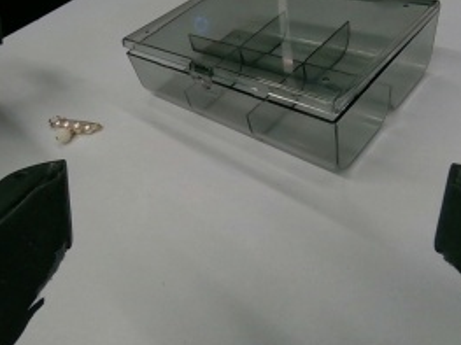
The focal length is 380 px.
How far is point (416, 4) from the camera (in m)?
0.240
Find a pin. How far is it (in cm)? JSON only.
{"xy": [67, 126], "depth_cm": 31.9}
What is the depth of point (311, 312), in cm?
16.7
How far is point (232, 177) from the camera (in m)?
0.237
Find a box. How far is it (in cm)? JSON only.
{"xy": [234, 56], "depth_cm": 30.6}
